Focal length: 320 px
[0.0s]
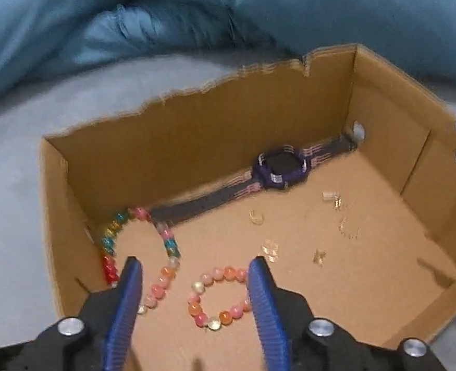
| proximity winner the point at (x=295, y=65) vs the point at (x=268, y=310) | the point at (x=268, y=310) |
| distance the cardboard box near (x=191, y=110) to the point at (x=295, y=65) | 9.9 centimetres |
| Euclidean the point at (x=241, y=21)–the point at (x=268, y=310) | 45.8 centimetres |
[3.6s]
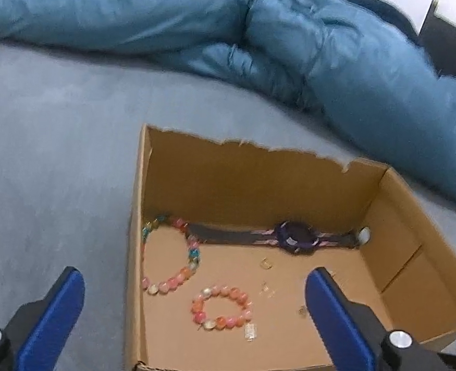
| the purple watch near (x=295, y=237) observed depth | 35.8 centimetres |
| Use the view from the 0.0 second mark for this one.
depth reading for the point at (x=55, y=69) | 45.2 centimetres |
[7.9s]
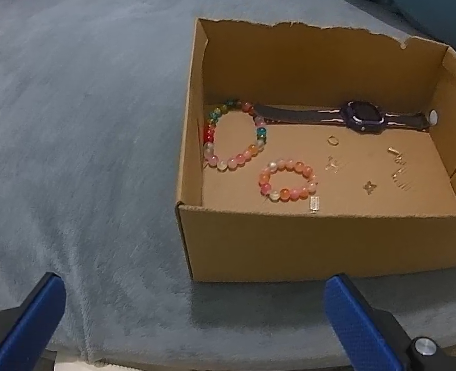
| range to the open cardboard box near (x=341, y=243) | 18.3 centimetres |
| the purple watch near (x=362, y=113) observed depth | 34.1 centimetres |
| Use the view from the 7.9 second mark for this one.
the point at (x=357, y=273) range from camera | 23.6 centimetres |
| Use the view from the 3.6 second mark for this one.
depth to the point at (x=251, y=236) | 35.3 centimetres |
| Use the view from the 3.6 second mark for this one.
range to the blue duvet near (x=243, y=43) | 72.9 centimetres |
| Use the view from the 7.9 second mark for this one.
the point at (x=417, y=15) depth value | 46.6 centimetres |
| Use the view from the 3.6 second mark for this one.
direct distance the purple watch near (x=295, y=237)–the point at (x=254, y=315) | 11.1 centimetres |
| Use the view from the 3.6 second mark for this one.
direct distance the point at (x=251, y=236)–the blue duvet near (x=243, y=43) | 55.0 centimetres |
